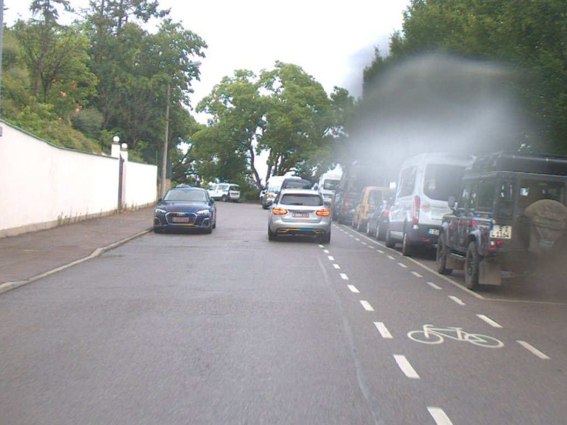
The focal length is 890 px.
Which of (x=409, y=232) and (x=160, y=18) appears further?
(x=160, y=18)

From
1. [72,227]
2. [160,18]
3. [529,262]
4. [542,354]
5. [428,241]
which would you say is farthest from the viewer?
[160,18]

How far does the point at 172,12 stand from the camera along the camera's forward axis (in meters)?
58.2

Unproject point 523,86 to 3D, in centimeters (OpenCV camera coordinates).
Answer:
(451, -226, 1640)

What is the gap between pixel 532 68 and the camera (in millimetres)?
16934

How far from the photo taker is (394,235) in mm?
24517

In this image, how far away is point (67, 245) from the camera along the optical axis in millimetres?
20657

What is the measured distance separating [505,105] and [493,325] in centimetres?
632

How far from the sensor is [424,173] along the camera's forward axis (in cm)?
2110

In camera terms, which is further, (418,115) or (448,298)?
(418,115)

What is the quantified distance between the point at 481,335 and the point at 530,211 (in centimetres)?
428

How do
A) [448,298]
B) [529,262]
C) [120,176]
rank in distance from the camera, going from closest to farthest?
[448,298] < [529,262] < [120,176]

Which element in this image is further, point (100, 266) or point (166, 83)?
point (166, 83)

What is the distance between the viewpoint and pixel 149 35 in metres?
54.9

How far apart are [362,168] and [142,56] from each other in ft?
73.0

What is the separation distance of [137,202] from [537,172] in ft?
108

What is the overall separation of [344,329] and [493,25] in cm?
805

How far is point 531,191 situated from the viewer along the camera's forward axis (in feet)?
44.8

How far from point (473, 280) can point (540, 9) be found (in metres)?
4.53

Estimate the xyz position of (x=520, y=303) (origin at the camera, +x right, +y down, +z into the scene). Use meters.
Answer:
(3.52, 1.29, 13.06)

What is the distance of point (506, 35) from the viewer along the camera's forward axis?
613 inches

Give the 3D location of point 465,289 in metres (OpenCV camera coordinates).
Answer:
(3.01, 1.21, 14.55)

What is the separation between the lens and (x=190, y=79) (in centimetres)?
5588
